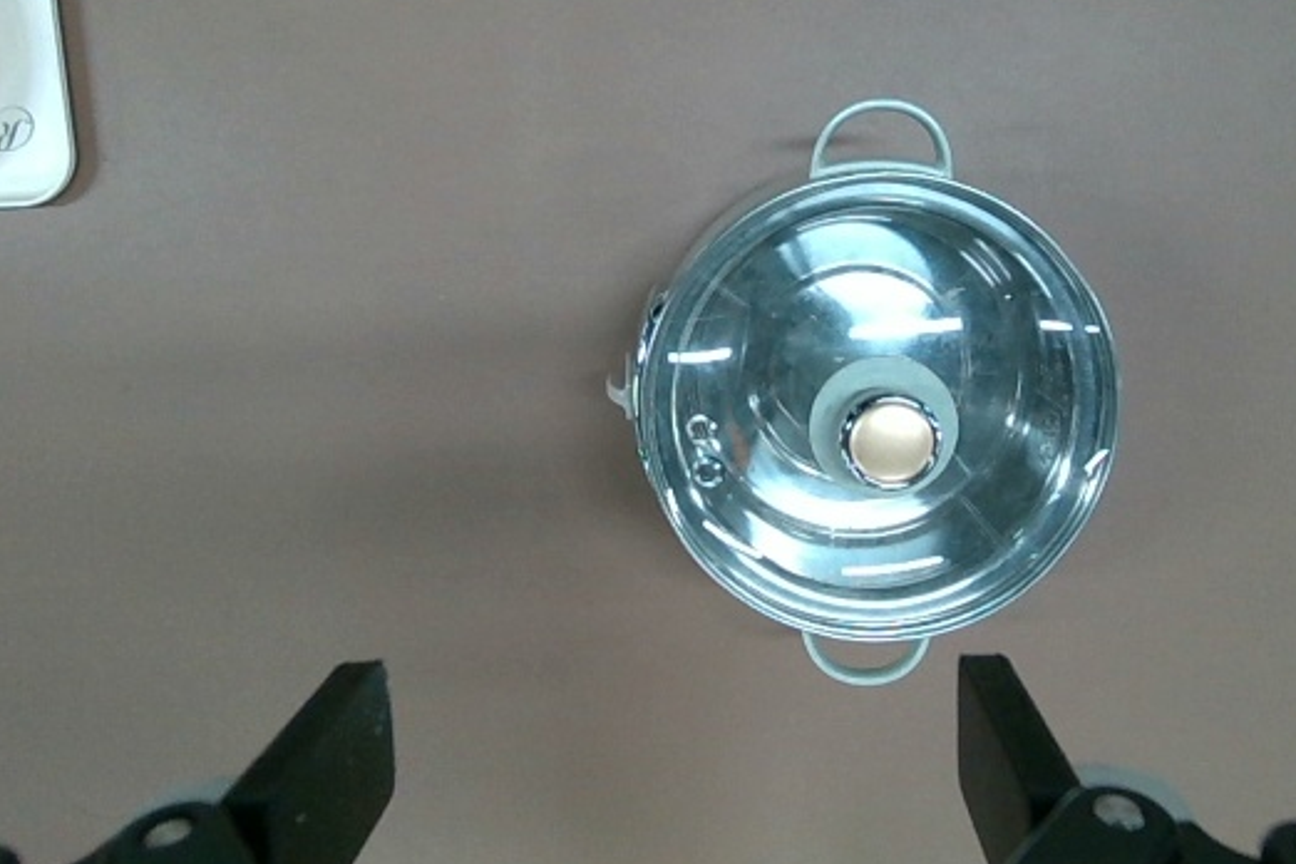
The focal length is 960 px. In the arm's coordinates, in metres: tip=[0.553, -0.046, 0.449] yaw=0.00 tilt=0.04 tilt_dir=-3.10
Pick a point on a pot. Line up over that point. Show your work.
Pot: pixel (867, 396)
Spot straight below the gripper: (744, 341)
Error right in the picture ≈ 0.061 m
Error up in the picture ≈ -0.007 m
Picture right, in the arm's axes = (cos(yaw), sin(yaw)) = (cos(0.00), sin(0.00)) = (1.000, 0.000)
Picture up, in the arm's axes = (-sin(yaw), cos(yaw)) = (0.000, 1.000)
Move = error right · picture right + error up · picture up = 0.061 · (1.000, 0.000) + (-0.007) · (0.000, 1.000) = (0.061, -0.007) m
New position = tip + move = (0.553, -0.046) + (0.061, -0.007) = (0.614, -0.053) m
Length of the move = √(0.061² + (-0.007)²) = 0.061 m
Already lined up (within 0.02 m)? 0.061 ≥ 0.02, so no
